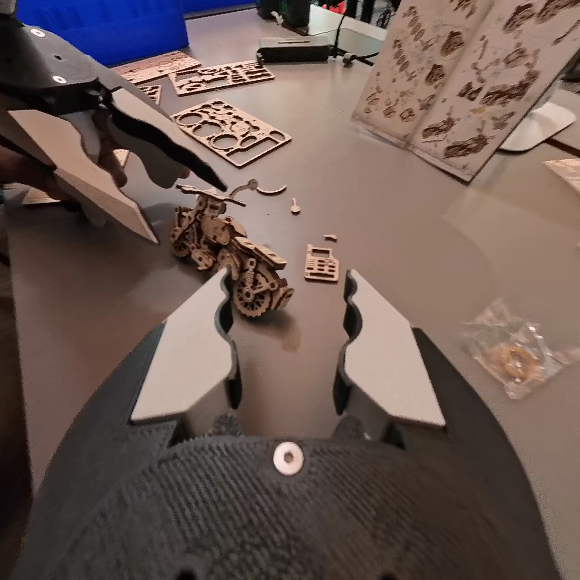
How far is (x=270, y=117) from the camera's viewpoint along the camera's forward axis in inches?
13.80

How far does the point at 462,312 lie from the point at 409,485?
180mm

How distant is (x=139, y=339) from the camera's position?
0.590ft

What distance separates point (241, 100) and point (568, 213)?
0.438m

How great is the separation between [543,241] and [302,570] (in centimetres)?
31.1

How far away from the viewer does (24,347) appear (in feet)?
0.580

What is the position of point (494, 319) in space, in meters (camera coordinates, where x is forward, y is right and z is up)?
(0.180, 0.151, -0.022)

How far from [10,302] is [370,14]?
2760 mm

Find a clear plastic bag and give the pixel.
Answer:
[514, 351]

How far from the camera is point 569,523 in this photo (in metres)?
0.125

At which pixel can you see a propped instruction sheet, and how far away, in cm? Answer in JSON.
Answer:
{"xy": [452, 78], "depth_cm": 25.7}

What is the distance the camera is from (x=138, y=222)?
0.159 metres

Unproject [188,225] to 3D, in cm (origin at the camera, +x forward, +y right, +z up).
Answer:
(19.1, -8.0, 5.1)

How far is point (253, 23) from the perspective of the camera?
0.592 m

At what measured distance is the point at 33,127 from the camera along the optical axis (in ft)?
0.469

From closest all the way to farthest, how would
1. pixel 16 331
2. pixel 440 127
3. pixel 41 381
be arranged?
1. pixel 41 381
2. pixel 16 331
3. pixel 440 127

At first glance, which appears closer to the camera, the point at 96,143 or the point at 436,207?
the point at 96,143

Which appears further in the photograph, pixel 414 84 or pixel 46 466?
pixel 414 84

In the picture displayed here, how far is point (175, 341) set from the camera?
83 millimetres
